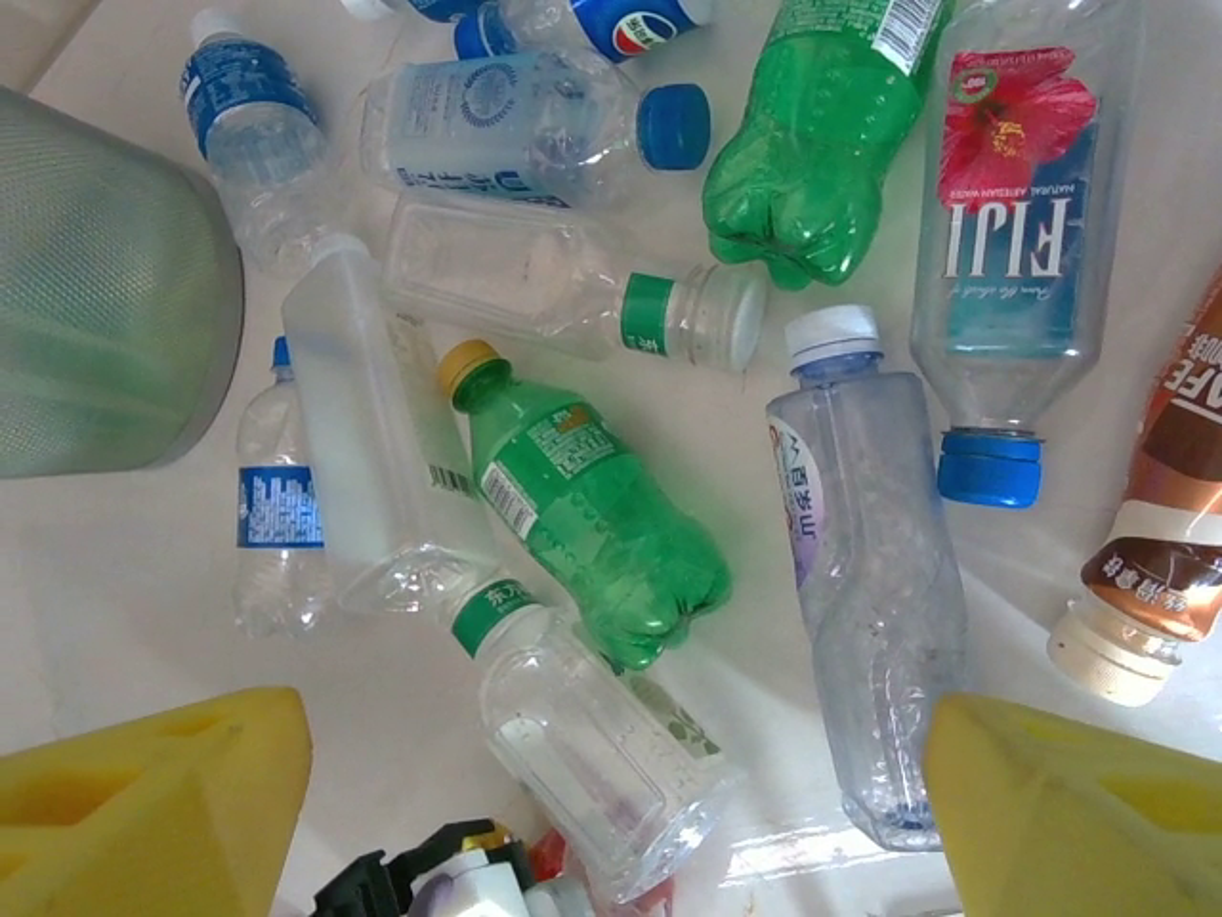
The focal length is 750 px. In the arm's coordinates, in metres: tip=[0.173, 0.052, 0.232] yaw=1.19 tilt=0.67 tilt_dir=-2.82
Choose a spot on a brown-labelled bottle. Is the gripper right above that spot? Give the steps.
Brown-labelled bottle: pixel (1165, 535)
Going straight down, the gripper lands at: (853, 575)
Offset right in the image ~ 0.087 m
Offset up in the image ~ 0.016 m
Image right, in the arm's axes = (cos(yaw), sin(yaw)) = (cos(1.19), sin(1.19)) = (0.372, 0.928)
Image up, in the arm's axes = (-sin(yaw), cos(yaw)) = (-0.928, 0.372)
Move = offset right * image right + offset up * image up = 0.087 * (0.372, 0.928) + 0.016 * (-0.928, 0.372) = (0.018, 0.087) m
Target = tip + move = (0.173, 0.052) + (0.018, 0.087) = (0.191, 0.139) m
Distance to move = sqrt(0.018**2 + 0.087**2) = 0.089 m
Lined up (within 0.02 m)? 0.089 >= 0.02, so no
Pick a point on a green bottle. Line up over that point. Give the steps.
Green bottle: pixel (592, 526)
Going straight down, the gripper lands at: (853, 575)
Offset right in the image ~ -0.095 m
Offset up in the image ~ 0.013 m
Image right, in the arm's axes = (cos(yaw), sin(yaw)) = (cos(1.19), sin(1.19)) = (0.372, 0.928)
Image up, in the arm's axes = (-sin(yaw), cos(yaw)) = (-0.928, 0.372)
Move = offset right * image right + offset up * image up = -0.095 * (0.372, 0.928) + 0.013 * (-0.928, 0.372) = (-0.047, -0.083) m
Target = tip + move = (0.173, 0.052) + (-0.047, -0.083) = (0.126, -0.031) m
Distance to move = sqrt((-0.047)**2 + (-0.083)**2) = 0.095 m
Lined up to begin with (within 0.02 m)? 0.095 >= 0.02, so no
